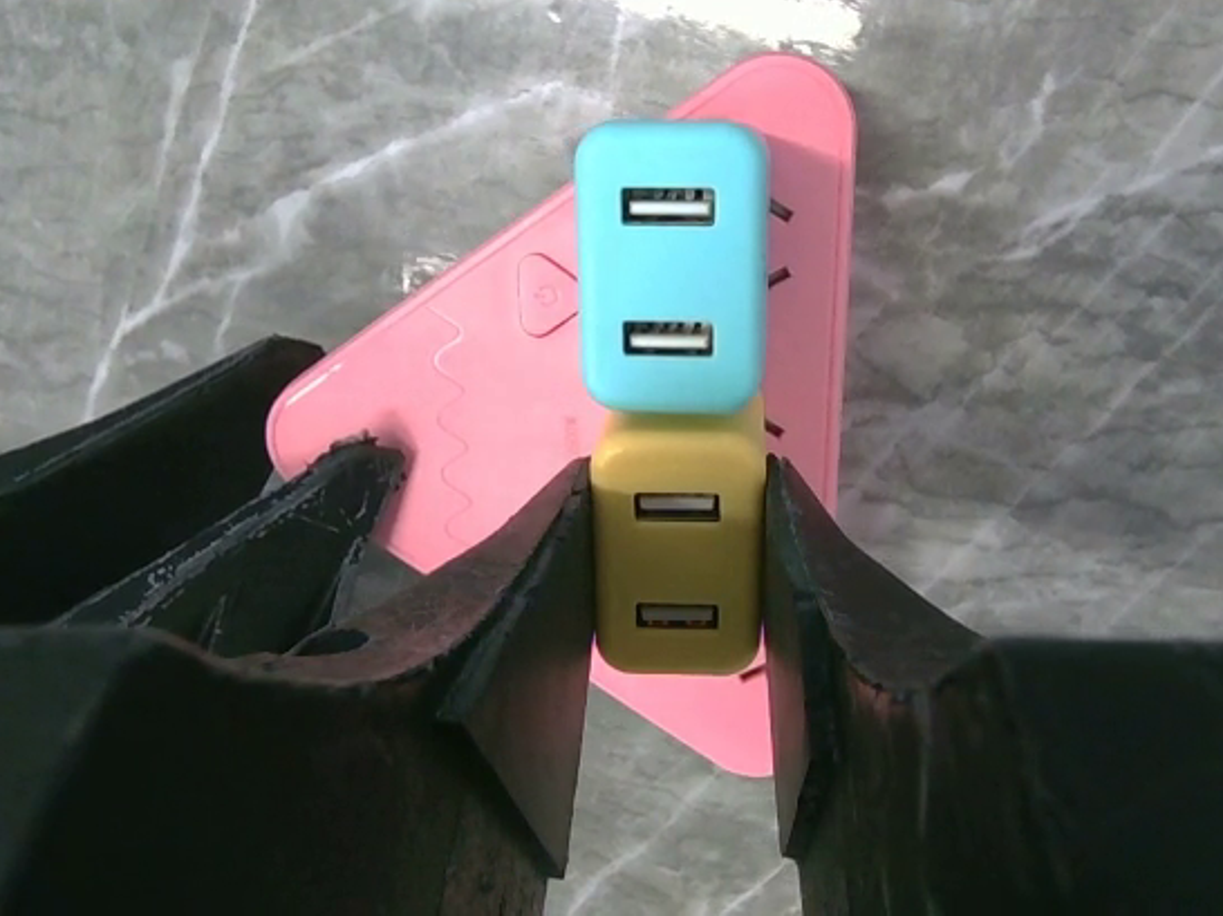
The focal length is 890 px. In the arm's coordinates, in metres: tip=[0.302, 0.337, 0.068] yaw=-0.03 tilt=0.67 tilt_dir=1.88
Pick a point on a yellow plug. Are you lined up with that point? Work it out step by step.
Yellow plug: pixel (677, 569)
Where the gripper would land if it went straight down: (679, 482)
Error right in the image: about 0.007 m
Error up in the image: about -0.005 m
Image right, in the arm's axes = (cos(yaw), sin(yaw)) = (cos(-0.03), sin(-0.03)) = (1.000, -0.030)
Image up, in the arm's axes = (-sin(yaw), cos(yaw)) = (0.030, 1.000)
Move = error right * image right + error up * image up = 0.007 * (1.000, -0.030) + (-0.005) * (0.030, 1.000) = (0.007, -0.005) m
Goal = tip + move = (0.302, 0.337) + (0.007, -0.005) = (0.309, 0.332) m
Distance to move = sqrt(0.007^2 + (-0.005)^2) = 0.009 m
Lined up (within 0.02 m)? 0.009 < 0.02, so yes
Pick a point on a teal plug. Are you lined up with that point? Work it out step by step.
Teal plug: pixel (670, 267)
Where the gripper would land if it went straight down: (679, 482)
Error right in the image: about 0.006 m
Error up in the image: about 0.039 m
Image right, in the arm's axes = (cos(yaw), sin(yaw)) = (cos(-0.03), sin(-0.03)) = (1.000, -0.030)
Image up, in the arm's axes = (-sin(yaw), cos(yaw)) = (0.030, 1.000)
Move = error right * image right + error up * image up = 0.006 * (1.000, -0.030) + 0.039 * (0.030, 1.000) = (0.007, 0.039) m
Goal = tip + move = (0.302, 0.337) + (0.007, 0.039) = (0.309, 0.376) m
Distance to move = sqrt(0.007^2 + 0.039^2) = 0.040 m
Lined up (within 0.02 m)? 0.040 >= 0.02, so no
